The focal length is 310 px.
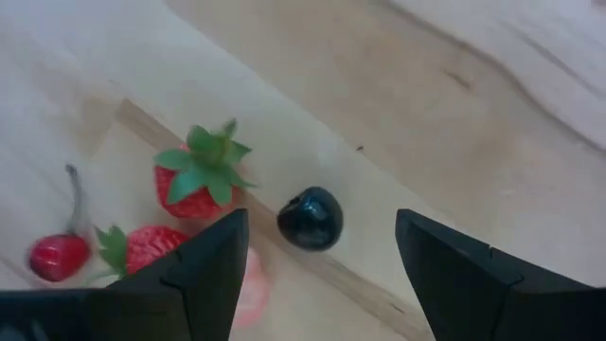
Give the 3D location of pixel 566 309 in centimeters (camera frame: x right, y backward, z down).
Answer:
(4.2, -4.8, 2.2)

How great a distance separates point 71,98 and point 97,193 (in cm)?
4.7

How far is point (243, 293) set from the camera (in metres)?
0.124

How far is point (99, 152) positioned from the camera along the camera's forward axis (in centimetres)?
14.8

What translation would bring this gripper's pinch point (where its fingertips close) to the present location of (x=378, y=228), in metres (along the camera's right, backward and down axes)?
(0.022, -0.023, 0.006)

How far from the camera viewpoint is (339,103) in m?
0.127

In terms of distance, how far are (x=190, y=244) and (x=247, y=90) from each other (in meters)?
0.077

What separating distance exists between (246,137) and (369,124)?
53 millimetres

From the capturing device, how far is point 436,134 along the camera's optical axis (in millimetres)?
122

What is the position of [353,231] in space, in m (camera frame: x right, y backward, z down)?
(0.022, -0.134, 0.026)

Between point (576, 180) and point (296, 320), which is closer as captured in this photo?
point (576, 180)

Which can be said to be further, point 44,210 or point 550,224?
point 44,210

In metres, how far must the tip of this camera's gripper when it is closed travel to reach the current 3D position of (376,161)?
0.035

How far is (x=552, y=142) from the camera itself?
4.55 inches

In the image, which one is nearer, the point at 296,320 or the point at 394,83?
the point at 394,83

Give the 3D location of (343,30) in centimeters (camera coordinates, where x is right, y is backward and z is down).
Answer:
(1.6, -12.2, -5.5)

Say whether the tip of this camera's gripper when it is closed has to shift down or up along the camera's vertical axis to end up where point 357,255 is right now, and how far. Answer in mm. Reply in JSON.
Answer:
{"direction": "down", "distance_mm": 18}

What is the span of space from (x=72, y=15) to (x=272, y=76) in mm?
99

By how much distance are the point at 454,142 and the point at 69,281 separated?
0.202 metres

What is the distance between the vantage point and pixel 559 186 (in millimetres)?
118

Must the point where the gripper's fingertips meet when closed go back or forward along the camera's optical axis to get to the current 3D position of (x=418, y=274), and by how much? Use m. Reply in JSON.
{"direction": "back", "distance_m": 0.018}

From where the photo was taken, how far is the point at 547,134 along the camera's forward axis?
11.6 centimetres

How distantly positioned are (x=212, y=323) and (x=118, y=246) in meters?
0.079

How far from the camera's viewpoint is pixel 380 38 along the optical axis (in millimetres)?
120

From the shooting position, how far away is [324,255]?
138 mm
